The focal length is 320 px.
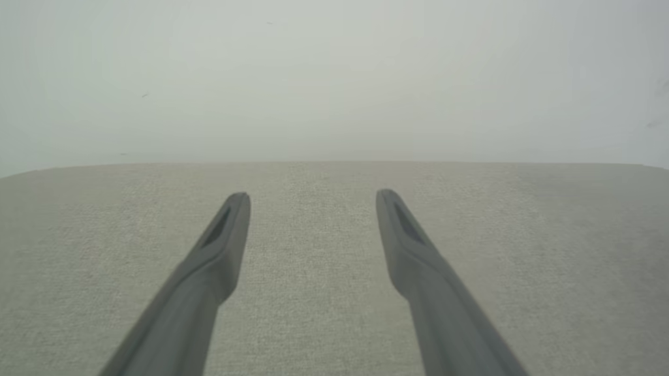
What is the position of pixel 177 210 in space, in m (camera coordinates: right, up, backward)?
(-0.163, -0.023, -0.328)

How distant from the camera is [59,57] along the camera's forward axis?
0.473m

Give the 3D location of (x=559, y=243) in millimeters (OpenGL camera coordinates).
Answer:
(225, -55, -322)

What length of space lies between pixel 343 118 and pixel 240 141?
19.6 cm

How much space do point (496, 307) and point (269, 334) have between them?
0.173 metres

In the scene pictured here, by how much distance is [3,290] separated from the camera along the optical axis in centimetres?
23.3

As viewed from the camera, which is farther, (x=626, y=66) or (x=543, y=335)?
(x=626, y=66)

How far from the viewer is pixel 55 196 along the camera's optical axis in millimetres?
345

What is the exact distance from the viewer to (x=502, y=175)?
444mm

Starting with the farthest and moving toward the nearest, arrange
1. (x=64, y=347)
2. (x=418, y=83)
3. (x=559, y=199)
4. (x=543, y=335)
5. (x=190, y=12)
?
(x=418, y=83) → (x=190, y=12) → (x=559, y=199) → (x=543, y=335) → (x=64, y=347)

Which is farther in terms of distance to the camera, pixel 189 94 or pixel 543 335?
pixel 189 94

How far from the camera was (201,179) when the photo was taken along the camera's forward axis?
394 mm

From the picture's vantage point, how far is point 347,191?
0.377 m

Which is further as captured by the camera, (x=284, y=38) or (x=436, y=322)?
(x=284, y=38)

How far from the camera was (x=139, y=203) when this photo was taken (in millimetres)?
336

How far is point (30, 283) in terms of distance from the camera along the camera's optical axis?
0.240 m

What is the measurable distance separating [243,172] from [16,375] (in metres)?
0.277

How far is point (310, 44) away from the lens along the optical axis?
512 millimetres

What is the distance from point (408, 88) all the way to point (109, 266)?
0.510 meters

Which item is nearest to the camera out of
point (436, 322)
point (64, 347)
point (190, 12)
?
point (436, 322)

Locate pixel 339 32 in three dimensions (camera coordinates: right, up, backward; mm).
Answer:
(8, 250, -506)

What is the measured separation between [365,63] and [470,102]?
0.724 feet

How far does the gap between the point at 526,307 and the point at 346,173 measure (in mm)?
245
